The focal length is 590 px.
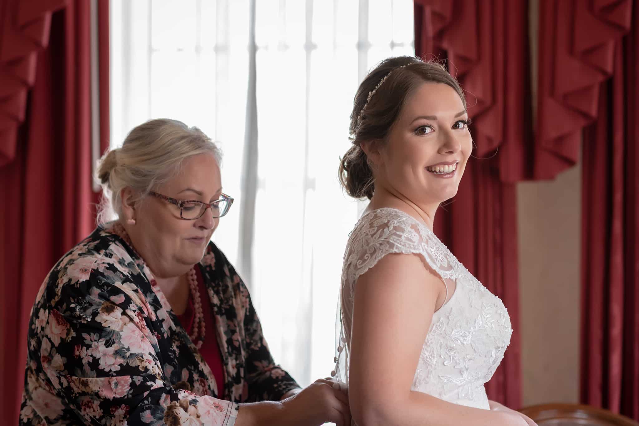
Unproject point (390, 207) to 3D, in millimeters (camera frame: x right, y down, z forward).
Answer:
(161, -12, 1344)

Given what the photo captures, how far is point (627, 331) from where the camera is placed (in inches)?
103

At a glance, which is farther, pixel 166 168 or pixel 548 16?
pixel 548 16

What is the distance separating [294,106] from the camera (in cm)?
288

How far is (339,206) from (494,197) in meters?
0.73

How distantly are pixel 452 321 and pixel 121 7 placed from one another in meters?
2.50

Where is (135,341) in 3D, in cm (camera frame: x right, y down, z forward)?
(-47, 33, 152)

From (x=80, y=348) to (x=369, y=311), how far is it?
811 mm

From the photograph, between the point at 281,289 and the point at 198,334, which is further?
the point at 281,289

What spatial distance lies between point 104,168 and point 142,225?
27 centimetres

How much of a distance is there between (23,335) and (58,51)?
4.65 feet

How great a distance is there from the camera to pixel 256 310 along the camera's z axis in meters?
2.97

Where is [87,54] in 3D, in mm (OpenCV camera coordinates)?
(-1122, -769, 2861)

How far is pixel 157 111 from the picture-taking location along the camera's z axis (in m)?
3.02

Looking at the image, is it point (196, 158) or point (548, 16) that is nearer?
point (196, 158)

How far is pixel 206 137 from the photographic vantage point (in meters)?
1.93

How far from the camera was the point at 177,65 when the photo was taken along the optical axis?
2.98 m

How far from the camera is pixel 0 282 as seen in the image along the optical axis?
3027 mm

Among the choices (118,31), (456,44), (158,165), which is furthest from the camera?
(118,31)

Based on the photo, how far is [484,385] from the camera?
278cm

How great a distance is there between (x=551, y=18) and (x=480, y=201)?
2.77 feet

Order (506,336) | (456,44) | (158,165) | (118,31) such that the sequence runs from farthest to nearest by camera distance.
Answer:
(118,31) → (456,44) → (158,165) → (506,336)

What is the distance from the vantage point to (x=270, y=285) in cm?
294
